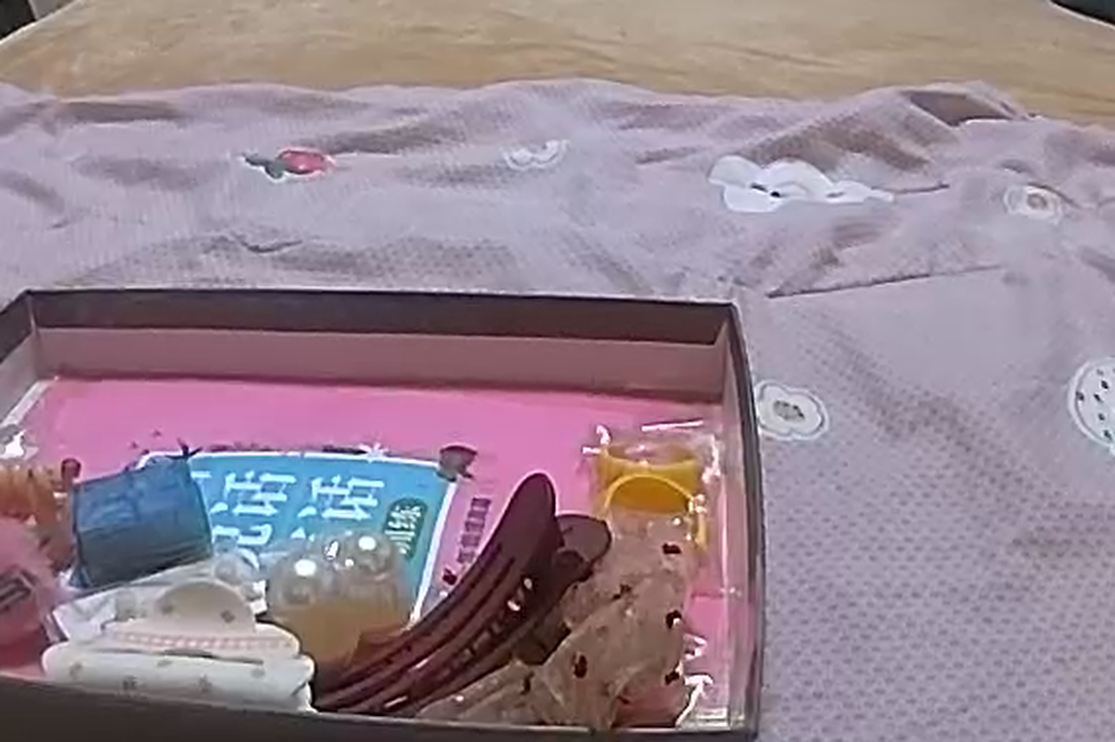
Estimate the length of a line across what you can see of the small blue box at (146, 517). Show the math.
True span ~ 4.4 cm
Edge pixels: (75, 539), (205, 500)
Apparent span = sqrt((205 - 75)**2 + (539 - 500)**2) = 136 px
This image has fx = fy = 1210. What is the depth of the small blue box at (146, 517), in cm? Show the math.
Depth = focal length * true span / apparent span = 1210 * 4.4 / 136 = 39.1 cm
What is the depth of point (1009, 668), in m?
0.315
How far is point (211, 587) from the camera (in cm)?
32.7
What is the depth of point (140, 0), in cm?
130.7
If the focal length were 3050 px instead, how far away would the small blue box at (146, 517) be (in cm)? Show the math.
Depth = focal length * true span / apparent span = 3050 * 4.4 / 136 = 98.7 cm
